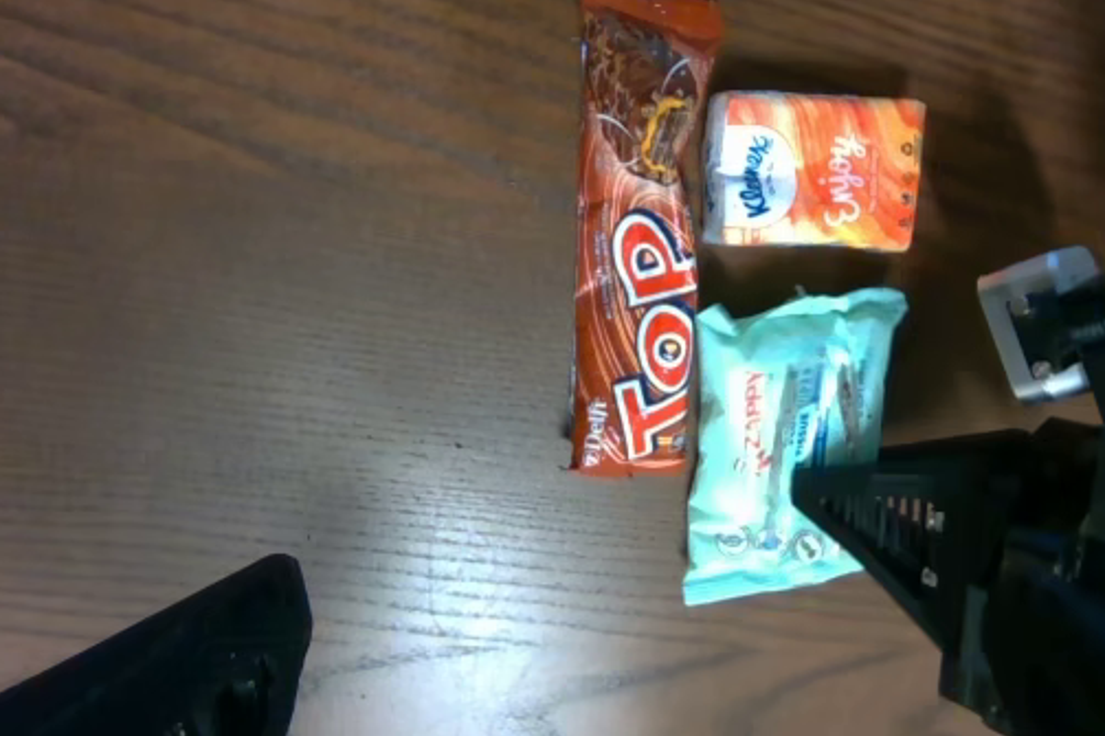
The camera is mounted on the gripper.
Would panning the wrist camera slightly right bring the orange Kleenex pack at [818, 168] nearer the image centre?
yes

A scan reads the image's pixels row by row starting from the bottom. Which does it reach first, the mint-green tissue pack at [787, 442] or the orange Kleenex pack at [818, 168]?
the mint-green tissue pack

